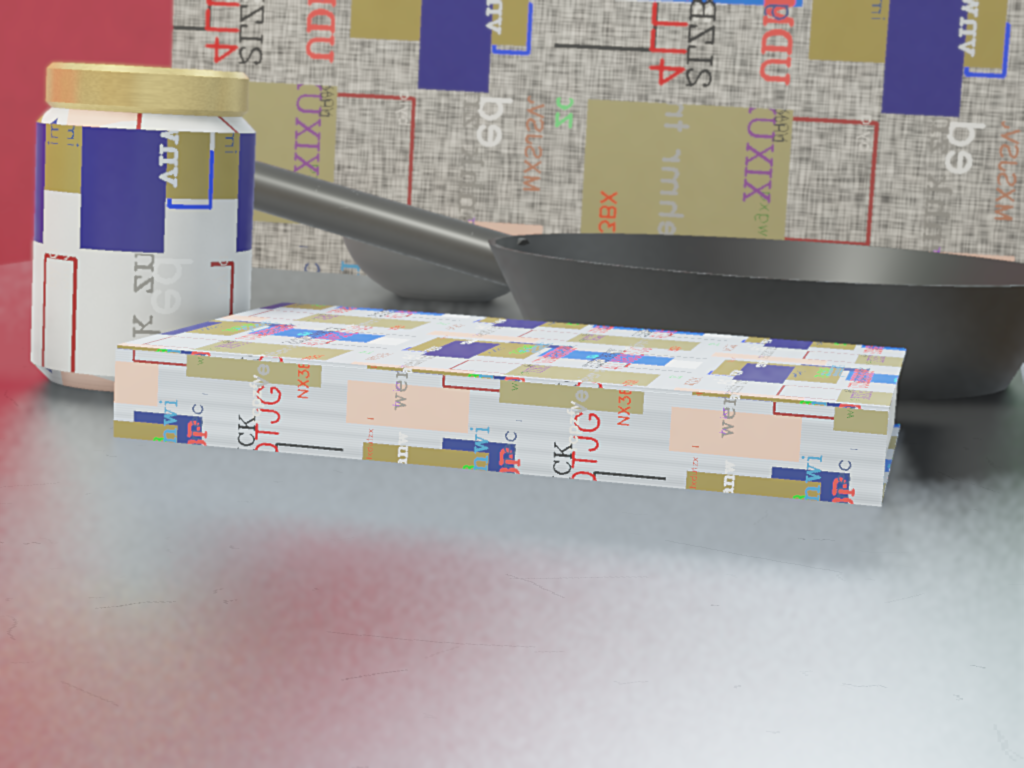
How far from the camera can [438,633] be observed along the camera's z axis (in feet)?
1.317

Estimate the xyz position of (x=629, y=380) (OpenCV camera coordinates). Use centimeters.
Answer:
(3.3, -0.1, 58.1)

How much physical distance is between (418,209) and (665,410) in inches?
14.51

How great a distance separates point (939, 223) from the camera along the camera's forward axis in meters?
1.282

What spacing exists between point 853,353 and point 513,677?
0.330 metres

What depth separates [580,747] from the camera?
335 mm

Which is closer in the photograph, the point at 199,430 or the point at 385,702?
the point at 385,702

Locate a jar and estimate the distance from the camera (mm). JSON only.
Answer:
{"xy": [137, 211], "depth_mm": 677}

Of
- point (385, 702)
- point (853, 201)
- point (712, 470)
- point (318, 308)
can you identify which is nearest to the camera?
point (385, 702)

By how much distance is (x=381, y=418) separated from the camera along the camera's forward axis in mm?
585

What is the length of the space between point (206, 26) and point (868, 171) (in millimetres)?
441

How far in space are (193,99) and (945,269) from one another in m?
0.390

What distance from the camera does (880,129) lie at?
128.3cm

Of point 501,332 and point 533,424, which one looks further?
point 501,332

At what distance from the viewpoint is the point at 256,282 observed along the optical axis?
3.631ft

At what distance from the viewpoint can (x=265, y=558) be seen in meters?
0.458

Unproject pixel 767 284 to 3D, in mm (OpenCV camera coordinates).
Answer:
(91, -35, 739)

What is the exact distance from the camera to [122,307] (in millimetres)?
681
